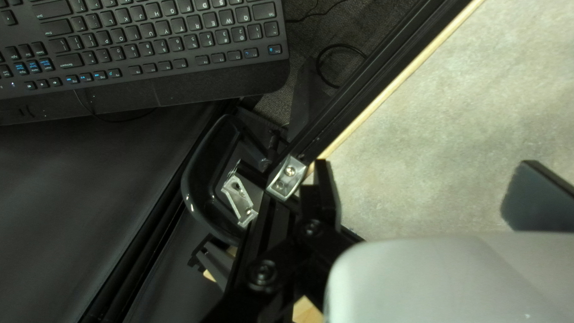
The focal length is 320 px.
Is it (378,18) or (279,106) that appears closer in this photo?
(378,18)

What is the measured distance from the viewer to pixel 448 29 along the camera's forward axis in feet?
0.66

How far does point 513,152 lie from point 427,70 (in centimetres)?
9.8

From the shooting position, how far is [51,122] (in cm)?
68.6

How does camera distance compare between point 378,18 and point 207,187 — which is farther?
point 378,18

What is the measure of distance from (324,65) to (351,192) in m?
0.88

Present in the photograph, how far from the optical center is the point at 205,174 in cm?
29.4

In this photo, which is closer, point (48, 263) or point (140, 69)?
point (140, 69)

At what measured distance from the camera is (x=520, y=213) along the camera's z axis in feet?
0.46

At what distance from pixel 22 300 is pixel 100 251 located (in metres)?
0.12

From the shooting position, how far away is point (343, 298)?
70mm

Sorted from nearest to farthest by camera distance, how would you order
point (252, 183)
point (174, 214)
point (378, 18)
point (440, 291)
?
point (440, 291) → point (252, 183) → point (174, 214) → point (378, 18)

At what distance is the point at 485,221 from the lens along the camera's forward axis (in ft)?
0.91

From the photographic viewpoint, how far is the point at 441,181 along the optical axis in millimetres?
260

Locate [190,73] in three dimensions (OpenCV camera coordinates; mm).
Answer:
(-121, -111, 402)

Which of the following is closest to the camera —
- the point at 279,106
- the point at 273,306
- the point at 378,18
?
the point at 273,306

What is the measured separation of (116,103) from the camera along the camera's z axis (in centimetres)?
44.2

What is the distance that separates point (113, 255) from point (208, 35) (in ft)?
1.34

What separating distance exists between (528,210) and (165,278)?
1.816 feet

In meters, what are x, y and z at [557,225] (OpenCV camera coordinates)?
(0.103, 0.024, 0.121)

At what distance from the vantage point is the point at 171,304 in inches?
20.88

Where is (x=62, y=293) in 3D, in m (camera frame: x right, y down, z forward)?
(-0.331, 0.194, 0.473)

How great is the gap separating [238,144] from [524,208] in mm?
293
